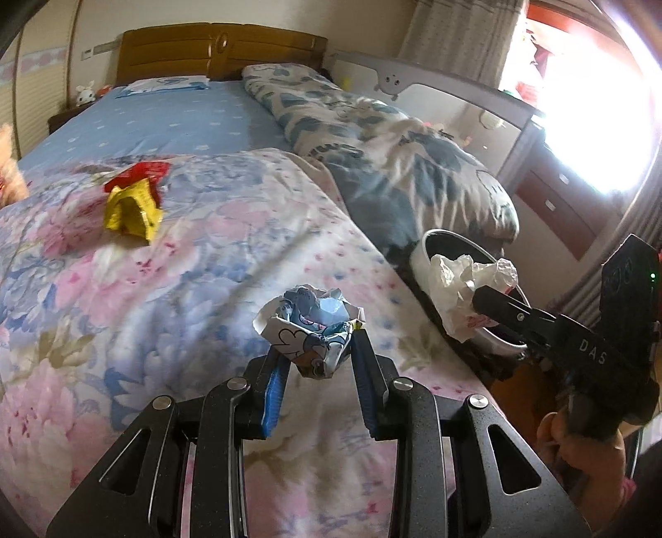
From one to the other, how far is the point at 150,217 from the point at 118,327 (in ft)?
0.383

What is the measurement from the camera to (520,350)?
19.9cm

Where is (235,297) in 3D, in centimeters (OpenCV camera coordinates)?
(-6.7, 2.1, 19.7)

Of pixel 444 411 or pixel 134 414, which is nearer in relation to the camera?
pixel 444 411

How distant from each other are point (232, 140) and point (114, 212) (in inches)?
22.58

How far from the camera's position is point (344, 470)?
12.3 cm

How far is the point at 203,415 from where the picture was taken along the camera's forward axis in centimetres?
6.2

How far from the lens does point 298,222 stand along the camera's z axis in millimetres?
287

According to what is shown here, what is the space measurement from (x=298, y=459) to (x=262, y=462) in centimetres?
2.2

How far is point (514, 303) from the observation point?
12.6cm

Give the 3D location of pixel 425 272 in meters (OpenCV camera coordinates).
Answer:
(0.111, 0.000, 0.248)

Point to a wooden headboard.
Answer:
(219, 49)

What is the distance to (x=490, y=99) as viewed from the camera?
654mm

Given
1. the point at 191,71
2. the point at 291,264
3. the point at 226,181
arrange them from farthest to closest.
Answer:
the point at 191,71, the point at 226,181, the point at 291,264

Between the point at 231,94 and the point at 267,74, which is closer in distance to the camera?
the point at 231,94

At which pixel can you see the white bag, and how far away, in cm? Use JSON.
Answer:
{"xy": [464, 285], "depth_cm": 15.3}

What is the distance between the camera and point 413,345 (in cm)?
20.3

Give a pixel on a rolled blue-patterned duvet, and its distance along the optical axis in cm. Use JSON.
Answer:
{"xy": [372, 136], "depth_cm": 54.7}

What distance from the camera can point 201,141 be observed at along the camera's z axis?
0.604 m

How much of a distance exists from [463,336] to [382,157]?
1.319 feet
